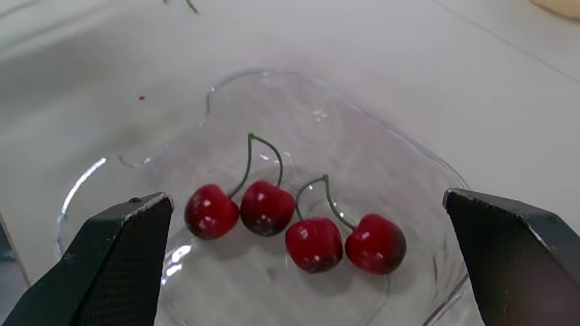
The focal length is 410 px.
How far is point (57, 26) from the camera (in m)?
0.371
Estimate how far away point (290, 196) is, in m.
0.237
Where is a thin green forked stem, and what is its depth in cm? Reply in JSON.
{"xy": [250, 135], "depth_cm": 28.7}
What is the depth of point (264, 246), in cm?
24.2
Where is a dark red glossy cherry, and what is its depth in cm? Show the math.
Pixel: (375, 246)
Edge pixels: (353, 230), (401, 262)
Apparent span = √((401 - 353)² + (262 - 230)²) = 58 px
Actual span ≈ 2.9 cm
Depth = focal length × actual span / apparent span = 410 × 2.9 / 58 = 20.5 cm
